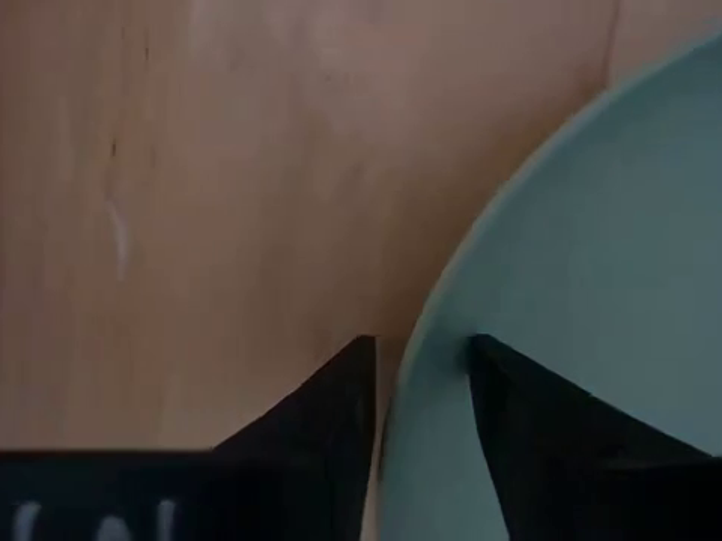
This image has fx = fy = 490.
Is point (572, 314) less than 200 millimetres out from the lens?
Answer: yes
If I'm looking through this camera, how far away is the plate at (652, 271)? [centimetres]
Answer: around 10.5 centimetres
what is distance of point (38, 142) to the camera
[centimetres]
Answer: around 10.2 centimetres
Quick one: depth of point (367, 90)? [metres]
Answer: around 0.106 metres
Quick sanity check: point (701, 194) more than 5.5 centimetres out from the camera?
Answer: yes
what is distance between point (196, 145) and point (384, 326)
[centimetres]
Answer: around 5.8 centimetres
